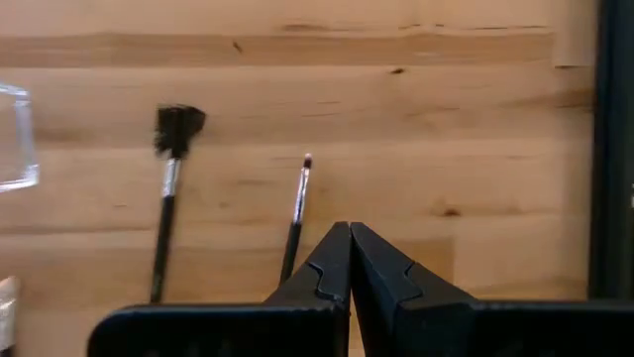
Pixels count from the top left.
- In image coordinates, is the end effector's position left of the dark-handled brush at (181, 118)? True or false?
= False.
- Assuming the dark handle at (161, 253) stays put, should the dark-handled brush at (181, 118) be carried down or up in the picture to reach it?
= down
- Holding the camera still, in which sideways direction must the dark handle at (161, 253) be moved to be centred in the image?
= right
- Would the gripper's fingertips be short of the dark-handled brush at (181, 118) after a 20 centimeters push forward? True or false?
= False.
